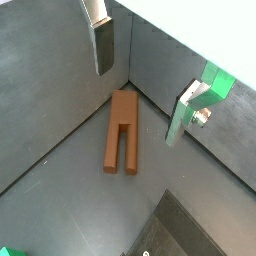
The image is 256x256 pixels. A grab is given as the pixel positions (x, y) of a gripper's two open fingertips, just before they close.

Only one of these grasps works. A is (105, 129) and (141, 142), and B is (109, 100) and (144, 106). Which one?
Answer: A

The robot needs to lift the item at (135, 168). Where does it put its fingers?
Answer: [[104, 129], [142, 132]]

